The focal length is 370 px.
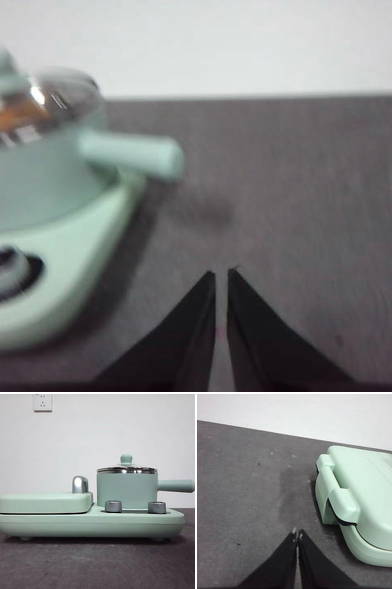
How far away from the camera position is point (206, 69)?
0.700 meters

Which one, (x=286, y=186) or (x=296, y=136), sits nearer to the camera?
(x=286, y=186)

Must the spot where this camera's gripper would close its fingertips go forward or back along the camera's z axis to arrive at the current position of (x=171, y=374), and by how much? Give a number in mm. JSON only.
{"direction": "back", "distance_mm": 54}

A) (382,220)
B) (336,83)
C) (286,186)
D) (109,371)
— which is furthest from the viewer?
(336,83)

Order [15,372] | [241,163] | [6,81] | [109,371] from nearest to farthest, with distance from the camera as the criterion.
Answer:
1. [109,371]
2. [15,372]
3. [6,81]
4. [241,163]

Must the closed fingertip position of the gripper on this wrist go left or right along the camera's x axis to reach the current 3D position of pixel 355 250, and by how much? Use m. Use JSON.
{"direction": "right", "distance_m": 0.143}

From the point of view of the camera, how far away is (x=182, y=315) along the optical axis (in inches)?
3.60

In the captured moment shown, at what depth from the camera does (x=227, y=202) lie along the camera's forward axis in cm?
42.4

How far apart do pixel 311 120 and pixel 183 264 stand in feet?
1.223

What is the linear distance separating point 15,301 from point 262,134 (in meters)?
0.418

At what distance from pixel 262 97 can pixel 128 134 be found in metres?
0.274

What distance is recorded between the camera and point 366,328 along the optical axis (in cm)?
27.4

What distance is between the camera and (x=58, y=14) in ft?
2.276

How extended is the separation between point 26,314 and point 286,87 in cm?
59.8

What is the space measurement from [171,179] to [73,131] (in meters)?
0.088

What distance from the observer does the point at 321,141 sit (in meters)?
0.529

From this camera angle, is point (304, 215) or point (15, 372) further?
point (304, 215)

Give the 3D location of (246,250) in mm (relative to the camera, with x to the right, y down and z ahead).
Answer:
(50, 53, 356)

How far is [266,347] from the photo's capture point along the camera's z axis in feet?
0.249

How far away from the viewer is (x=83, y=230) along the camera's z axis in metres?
0.314

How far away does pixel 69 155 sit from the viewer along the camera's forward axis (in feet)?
0.994

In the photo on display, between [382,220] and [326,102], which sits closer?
[382,220]

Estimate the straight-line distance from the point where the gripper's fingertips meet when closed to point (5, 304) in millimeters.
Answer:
189

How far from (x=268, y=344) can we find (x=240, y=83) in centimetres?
67.7

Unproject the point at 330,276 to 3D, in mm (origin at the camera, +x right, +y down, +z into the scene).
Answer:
(119, 71, 320)

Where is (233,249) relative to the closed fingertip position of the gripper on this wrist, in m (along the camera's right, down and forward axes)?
(0.027, 0.023, 0.236)

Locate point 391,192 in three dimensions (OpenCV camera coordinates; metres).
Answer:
(0.226, -0.004, 0.413)
